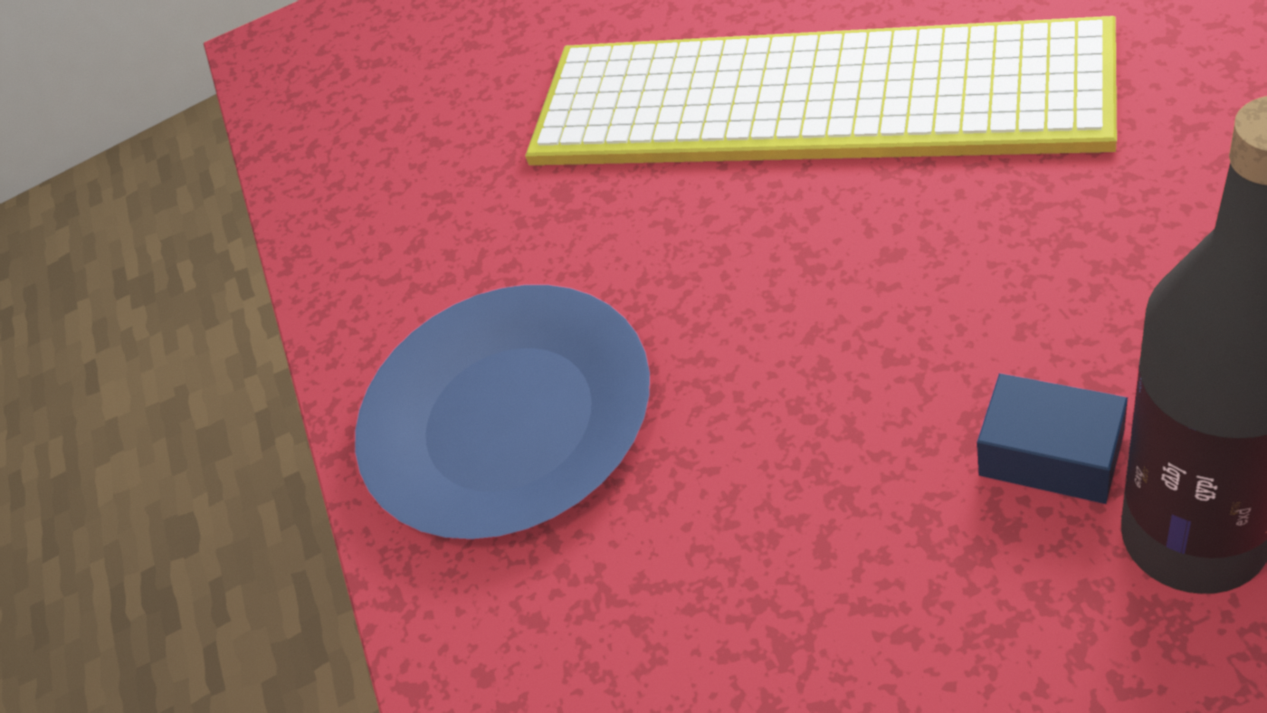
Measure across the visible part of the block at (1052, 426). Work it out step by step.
Real size ≈ 6.1 cm
Endpoints: (1038, 489), (1062, 385)
Apparent size = sqrt((1062 - 1038)^2 + (489 - 385)^2) = 107 px
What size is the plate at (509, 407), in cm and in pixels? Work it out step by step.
Real size ≈ 20.2 cm
Endpoints: (364, 480), (640, 342)
Apparent size = sqrt((640 - 364)^2 + (480 - 342)^2) = 309 px
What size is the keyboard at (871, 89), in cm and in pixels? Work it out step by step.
Real size ≈ 43.0 cm
Endpoints: (546, 97), (1115, 84)
Apparent size = sqrt((1115 - 546)^2 + (97 - 84)^2) = 569 px
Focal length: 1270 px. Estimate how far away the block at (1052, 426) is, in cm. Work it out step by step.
Distance from the camera = focal length * real size / apparent size = 1270 * 6.1 / 107 = 72.4 cm
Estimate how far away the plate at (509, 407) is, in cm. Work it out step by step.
Distance from the camera = focal length * real size / apparent size = 1270 * 20.2 / 309 = 83.0 cm
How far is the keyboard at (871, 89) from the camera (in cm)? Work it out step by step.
Distance from the camera = focal length * real size / apparent size = 1270 * 43.0 / 569 = 96.0 cm
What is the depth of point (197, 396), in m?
2.21
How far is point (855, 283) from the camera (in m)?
0.86
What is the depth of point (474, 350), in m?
0.89
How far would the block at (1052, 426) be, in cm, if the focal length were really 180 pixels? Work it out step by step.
Distance from the camera = focal length * real size / apparent size = 180 * 6.1 / 107 = 10.3 cm
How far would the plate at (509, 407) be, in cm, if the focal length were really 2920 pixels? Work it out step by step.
Distance from the camera = focal length * real size / apparent size = 2920 * 20.2 / 309 = 190.9 cm
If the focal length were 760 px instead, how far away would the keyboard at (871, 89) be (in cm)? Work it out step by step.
Distance from the camera = focal length * real size / apparent size = 760 * 43.0 / 569 = 57.4 cm
